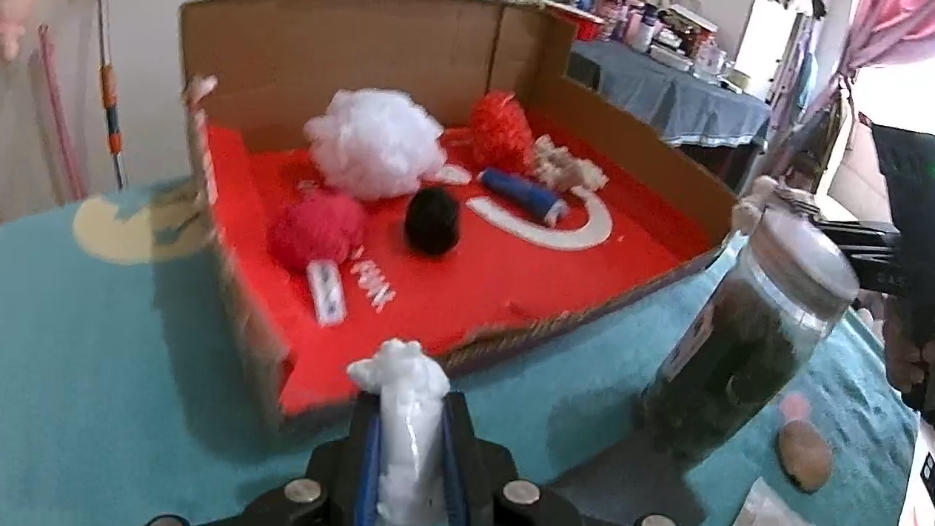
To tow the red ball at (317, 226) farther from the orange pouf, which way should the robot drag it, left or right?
Left
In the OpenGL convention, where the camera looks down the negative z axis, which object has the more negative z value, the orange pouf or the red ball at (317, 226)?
The orange pouf
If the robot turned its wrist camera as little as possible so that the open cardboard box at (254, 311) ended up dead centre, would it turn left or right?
Left
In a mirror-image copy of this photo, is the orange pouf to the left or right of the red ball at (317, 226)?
Left
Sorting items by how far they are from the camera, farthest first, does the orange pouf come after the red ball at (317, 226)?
No
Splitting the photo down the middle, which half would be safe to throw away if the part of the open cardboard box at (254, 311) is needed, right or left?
Right
